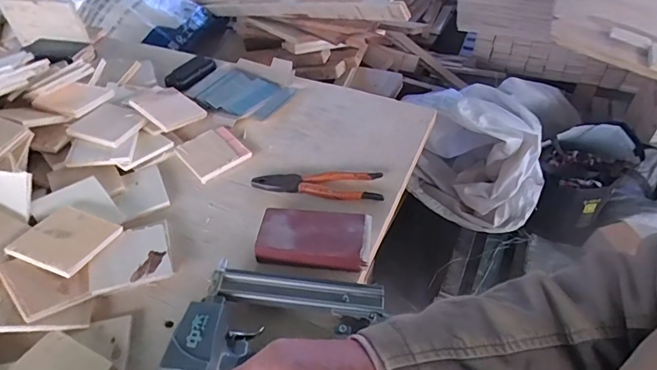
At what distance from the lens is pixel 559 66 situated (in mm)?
1671

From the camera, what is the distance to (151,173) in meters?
0.69

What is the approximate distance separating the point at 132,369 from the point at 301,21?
0.98m

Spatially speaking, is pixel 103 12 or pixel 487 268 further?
pixel 103 12

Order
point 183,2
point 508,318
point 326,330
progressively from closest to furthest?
point 508,318
point 326,330
point 183,2

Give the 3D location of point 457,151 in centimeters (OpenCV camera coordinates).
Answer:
(37.6, -9.7, 125.1)

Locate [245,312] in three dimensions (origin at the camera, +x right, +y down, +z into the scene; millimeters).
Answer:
(-98, 149, 504)

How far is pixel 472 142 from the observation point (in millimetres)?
1212

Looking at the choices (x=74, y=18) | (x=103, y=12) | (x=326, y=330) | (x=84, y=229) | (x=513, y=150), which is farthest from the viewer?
(x=103, y=12)

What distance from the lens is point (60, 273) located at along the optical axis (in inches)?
20.08

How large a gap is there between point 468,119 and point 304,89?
418mm

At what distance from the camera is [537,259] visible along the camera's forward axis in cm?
111.1

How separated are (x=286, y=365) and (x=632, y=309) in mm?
234

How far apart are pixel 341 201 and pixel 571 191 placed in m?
0.72

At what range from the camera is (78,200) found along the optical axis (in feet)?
2.01

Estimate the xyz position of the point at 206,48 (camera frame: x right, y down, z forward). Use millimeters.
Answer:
(-429, -478, 1508)

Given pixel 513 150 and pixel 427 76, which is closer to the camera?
pixel 513 150

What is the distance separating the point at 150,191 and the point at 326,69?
745 millimetres

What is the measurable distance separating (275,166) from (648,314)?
526 millimetres

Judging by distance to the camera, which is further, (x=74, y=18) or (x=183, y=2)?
(x=183, y=2)

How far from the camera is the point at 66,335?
19.39 inches

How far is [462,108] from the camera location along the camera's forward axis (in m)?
1.01

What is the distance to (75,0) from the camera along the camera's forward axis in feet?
4.41
